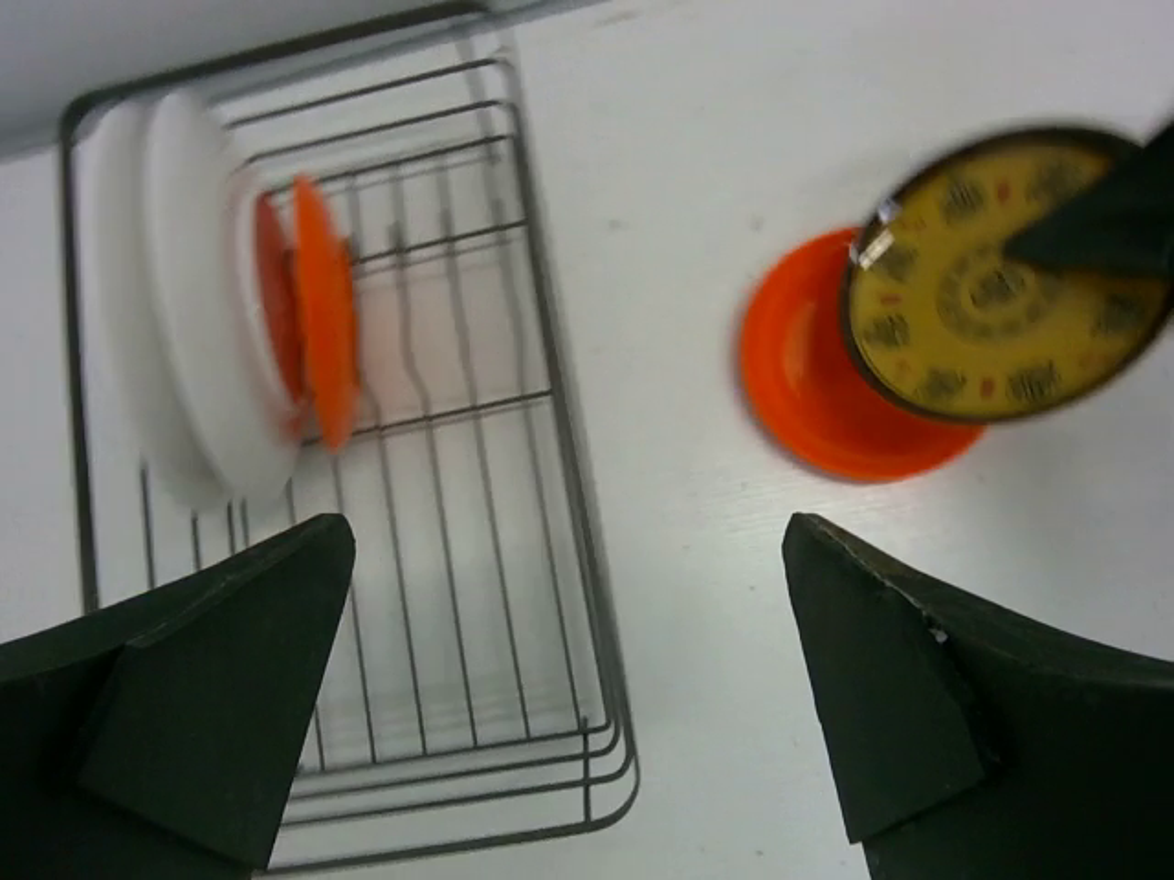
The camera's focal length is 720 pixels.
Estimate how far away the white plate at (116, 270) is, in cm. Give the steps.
Actual size ≈ 15.1 cm
Opposite edges: (98, 125), (177, 498)
Size in the image = √((177 - 98)² + (498 - 125)²) = 381 px
Distance = focal length · actual size / size in the image = 720 · 15.1 / 381 = 28.5 cm
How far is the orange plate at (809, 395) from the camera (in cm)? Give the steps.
Actual size ≈ 13.9 cm
Opposite edges: (773, 270), (903, 476)
Size in the image = √((903 - 773)² + (476 - 270)²) = 244 px
Distance = focal length · actual size / size in the image = 720 · 13.9 / 244 = 41.0 cm
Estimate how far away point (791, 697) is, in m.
0.400
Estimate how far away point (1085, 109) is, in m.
0.430
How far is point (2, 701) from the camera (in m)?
0.062
